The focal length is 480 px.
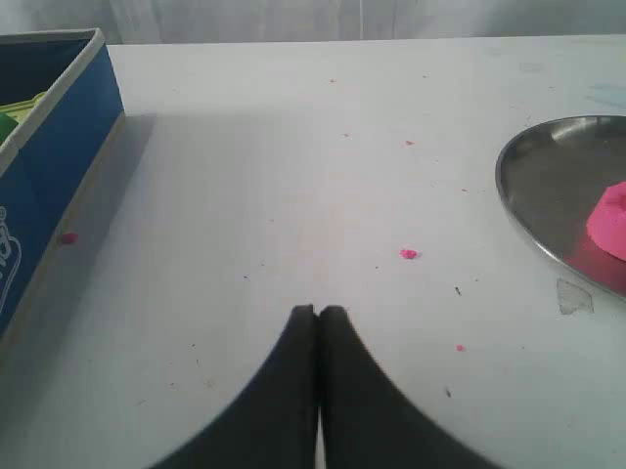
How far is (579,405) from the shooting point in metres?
0.25

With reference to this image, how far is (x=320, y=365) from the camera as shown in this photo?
0.296 feet

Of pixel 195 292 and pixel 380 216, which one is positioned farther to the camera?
pixel 380 216

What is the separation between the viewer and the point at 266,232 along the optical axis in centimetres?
35.6

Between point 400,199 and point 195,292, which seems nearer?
point 195,292

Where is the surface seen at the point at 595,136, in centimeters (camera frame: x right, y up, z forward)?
(25.3, 6.8, 43.4)

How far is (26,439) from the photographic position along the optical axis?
0.24 m

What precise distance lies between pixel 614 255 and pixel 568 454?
15.5 centimetres

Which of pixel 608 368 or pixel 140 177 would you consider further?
pixel 140 177

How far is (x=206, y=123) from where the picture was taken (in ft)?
1.63

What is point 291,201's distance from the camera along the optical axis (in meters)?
0.39

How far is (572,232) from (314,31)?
521 mm

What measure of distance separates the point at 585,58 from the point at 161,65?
1.785ft

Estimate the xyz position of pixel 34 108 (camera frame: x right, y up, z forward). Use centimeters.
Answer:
(-18.4, 6.9, 32.3)

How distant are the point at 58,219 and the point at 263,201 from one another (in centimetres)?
15.1

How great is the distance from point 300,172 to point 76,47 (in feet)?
0.80

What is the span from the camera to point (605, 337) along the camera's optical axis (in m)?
0.28

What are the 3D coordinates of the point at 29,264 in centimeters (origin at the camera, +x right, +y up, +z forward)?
(-18.1, -3.3, 31.3)

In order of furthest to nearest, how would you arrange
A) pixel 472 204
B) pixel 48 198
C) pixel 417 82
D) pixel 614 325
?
pixel 417 82 → pixel 472 204 → pixel 48 198 → pixel 614 325

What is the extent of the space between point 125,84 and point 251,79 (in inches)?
5.87

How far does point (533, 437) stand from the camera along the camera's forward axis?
234 millimetres

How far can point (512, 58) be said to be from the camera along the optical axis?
2.061 ft

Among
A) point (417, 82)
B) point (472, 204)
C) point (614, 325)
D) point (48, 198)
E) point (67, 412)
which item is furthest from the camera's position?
point (417, 82)
